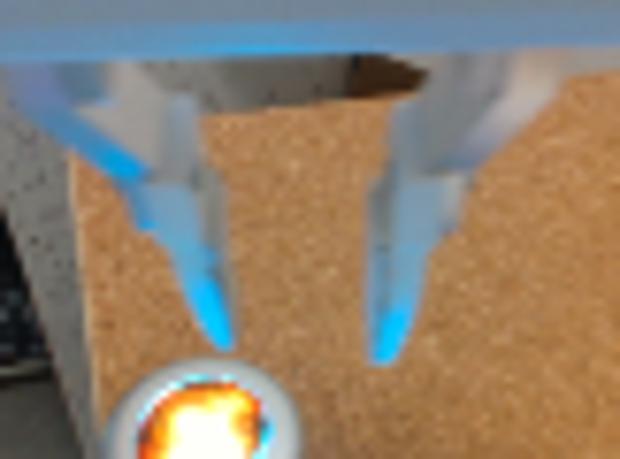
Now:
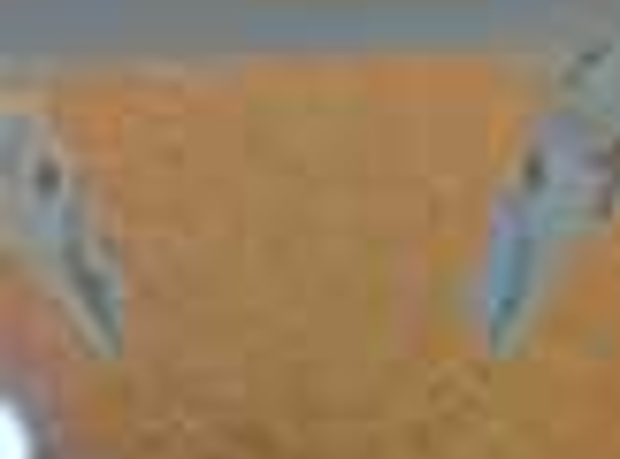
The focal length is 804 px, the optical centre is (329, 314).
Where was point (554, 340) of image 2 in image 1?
out of view
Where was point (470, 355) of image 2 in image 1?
out of view
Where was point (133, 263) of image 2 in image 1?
[463, 414]
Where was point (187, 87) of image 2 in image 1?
[525, 206]
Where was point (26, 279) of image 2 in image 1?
[341, 417]
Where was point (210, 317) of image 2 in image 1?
out of view
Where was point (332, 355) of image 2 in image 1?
out of view
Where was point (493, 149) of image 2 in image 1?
out of view
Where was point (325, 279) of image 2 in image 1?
out of view
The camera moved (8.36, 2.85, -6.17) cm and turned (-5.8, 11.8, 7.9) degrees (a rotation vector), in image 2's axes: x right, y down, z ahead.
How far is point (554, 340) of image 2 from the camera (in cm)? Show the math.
In image 1: out of view, so can't triangulate
Depth by eye ≈ 40.3 cm
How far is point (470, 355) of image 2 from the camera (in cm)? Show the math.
In image 1: out of view, so can't triangulate
Depth by eye ≈ 39.0 cm
